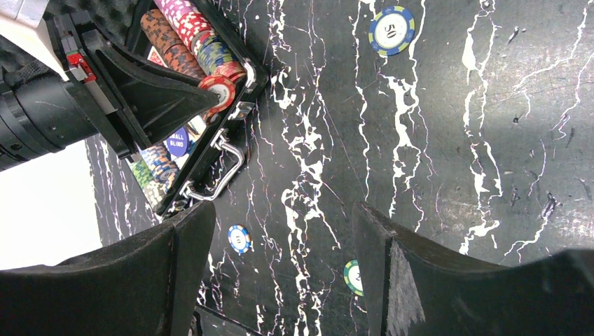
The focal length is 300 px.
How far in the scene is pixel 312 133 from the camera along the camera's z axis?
0.324 meters

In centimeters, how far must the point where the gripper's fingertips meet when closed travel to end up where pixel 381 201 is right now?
16.7

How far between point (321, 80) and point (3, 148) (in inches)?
10.19

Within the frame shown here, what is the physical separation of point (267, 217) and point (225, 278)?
5.55 inches

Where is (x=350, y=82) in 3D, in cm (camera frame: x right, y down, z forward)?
(5.1, -8.4, 29.0)

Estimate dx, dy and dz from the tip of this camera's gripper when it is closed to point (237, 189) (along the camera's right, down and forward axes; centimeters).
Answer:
(-7.3, 0.7, 25.7)

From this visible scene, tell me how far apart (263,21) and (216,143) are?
0.492 ft

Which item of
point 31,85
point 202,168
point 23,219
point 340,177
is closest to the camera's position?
point 31,85

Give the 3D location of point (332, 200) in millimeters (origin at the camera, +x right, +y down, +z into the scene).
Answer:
(37, 31, 323)

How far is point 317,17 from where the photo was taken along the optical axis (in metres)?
0.300

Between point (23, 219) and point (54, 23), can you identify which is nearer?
point (54, 23)

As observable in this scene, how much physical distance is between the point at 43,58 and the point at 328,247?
286 mm

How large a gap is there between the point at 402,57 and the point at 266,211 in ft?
0.757

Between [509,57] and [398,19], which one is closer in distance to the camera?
[509,57]

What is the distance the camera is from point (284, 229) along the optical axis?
36.9 cm

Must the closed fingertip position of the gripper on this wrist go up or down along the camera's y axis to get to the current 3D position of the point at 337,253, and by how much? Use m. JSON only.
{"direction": "down", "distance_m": 0.071}

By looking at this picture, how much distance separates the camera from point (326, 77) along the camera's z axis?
305 mm

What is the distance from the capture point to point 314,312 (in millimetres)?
362

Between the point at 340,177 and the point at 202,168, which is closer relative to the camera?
the point at 340,177

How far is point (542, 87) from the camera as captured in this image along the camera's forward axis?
0.685 feet

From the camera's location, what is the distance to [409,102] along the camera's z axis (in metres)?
0.262

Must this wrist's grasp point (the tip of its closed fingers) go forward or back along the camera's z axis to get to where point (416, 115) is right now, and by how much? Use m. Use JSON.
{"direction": "forward", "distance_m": 0.111}

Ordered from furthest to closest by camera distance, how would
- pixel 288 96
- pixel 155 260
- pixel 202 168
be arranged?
pixel 202 168
pixel 288 96
pixel 155 260

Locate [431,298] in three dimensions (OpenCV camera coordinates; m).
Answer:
(0.028, 0.026, 0.062)

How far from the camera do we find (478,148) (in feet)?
0.777

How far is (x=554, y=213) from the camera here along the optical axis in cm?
21.6

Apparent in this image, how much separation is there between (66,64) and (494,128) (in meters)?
0.302
